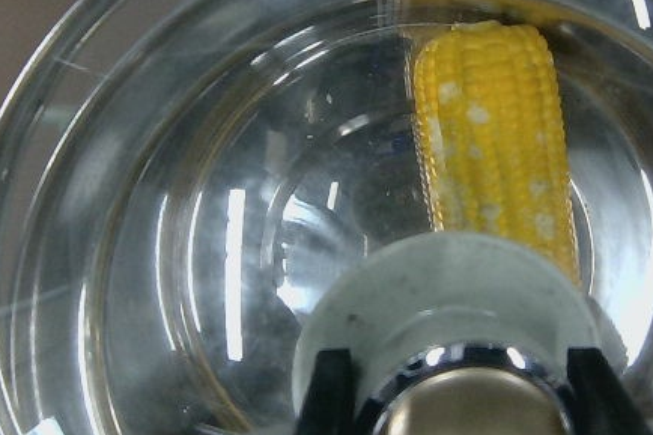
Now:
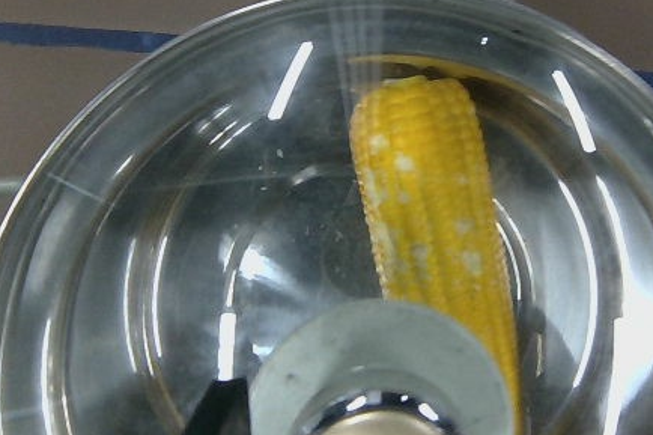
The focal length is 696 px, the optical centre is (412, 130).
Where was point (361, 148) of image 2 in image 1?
[428, 96]
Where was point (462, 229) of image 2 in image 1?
[537, 190]
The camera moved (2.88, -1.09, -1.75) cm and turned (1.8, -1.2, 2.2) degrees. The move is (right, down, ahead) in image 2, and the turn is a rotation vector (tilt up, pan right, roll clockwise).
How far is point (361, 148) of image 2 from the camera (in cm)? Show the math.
Match in image 1: (428, 96)
Lens distortion: small
Without the rotation = (428, 96) rotated by (-1.8, 1.2, -2.2) degrees = (442, 117)
Shift in x = 442 - 361 = 81 px
Pixels from centre = 442 - 412 = 30 px
Depth = (focal length · move right - pixels from centre · move ahead) / shift = (696 · 2.88 - 30 · (-1.75)) / 81 = (2004.48 - (-52.5)) / 81 = 2056.98 / 81 = 25.4 cm
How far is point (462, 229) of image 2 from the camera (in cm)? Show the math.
Match in image 1: (537, 190)
Lens distortion: small
Without the rotation = (537, 190) rotated by (-1.8, 1.2, -2.2) degrees = (555, 207)
Shift in x = 555 - 462 = 93 px
Pixels from centre = 555 - 412 = 143 px
Depth = (focal length · move right - pixels from centre · move ahead) / shift = (696 · 2.88 - 143 · (-1.75)) / 93 = (2004.48 - (-250.25)) / 93 = 2254.73 / 93 = 24.2 cm
